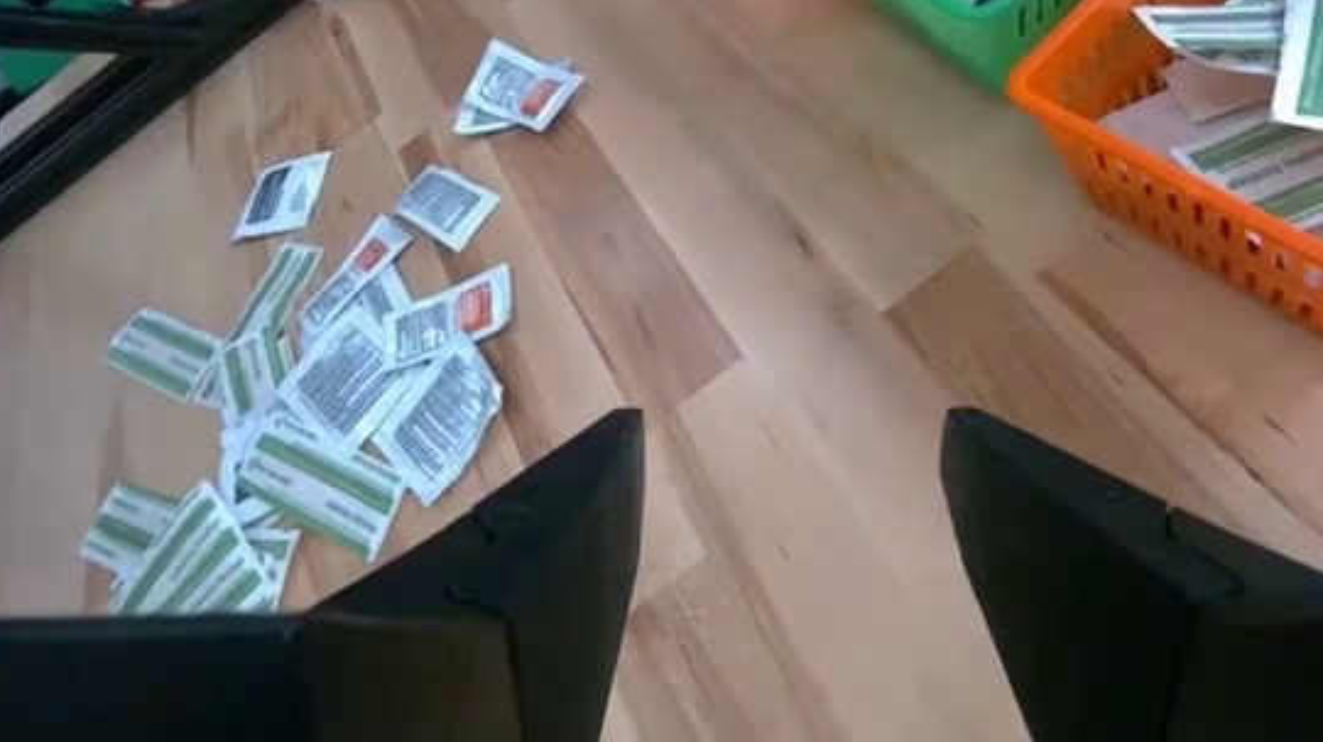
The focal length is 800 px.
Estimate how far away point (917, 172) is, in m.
0.278
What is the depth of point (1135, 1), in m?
0.218
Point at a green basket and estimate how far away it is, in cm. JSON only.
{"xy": [986, 35], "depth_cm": 23.4}
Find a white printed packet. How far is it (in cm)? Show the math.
Pixel: (447, 204)
Opposite edges: (429, 232), (465, 176)
Size in the image = √((465 - 429)² + (232 - 176)²) = 67 px
True size ≈ 3.2 cm
Depth = focal length · true size / size in the image = 800 · 3.2 / 67 = 38.2 cm
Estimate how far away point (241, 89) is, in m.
0.517
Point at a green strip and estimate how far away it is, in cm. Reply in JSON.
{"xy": [336, 476], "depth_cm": 31.7}
